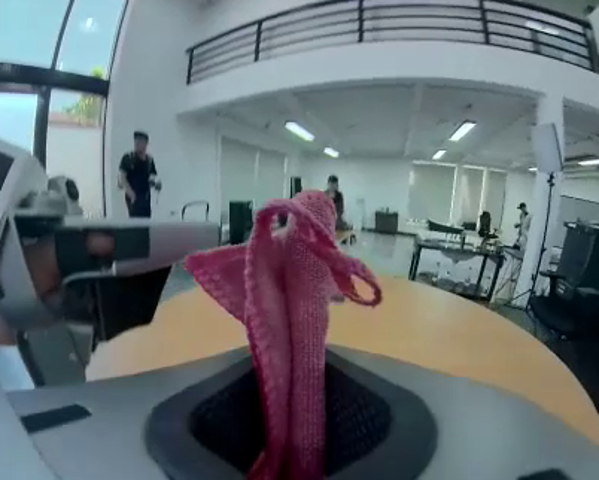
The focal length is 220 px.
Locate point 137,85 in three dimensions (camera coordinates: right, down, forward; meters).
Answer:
(-2.457, -2.318, 2.552)

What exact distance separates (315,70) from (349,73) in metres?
0.425

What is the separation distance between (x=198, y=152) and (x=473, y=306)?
14.982 feet

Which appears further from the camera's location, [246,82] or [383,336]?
[246,82]

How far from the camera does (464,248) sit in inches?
83.89

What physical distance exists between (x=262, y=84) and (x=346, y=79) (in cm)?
112.0

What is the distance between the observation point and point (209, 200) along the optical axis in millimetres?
4435

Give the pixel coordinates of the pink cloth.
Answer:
(289, 348)

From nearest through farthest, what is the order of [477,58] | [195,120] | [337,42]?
1. [477,58]
2. [337,42]
3. [195,120]

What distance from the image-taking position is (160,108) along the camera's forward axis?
9.848ft

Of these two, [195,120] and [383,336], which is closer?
[383,336]

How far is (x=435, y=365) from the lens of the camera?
1.228 feet

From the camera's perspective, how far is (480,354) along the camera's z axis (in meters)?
0.386

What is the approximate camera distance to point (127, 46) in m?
2.171

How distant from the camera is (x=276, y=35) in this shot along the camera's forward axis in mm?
2467

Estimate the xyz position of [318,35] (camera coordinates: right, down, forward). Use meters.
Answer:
(0.249, -2.653, 2.296)

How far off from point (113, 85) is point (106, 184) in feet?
4.727

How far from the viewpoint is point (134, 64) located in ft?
7.830
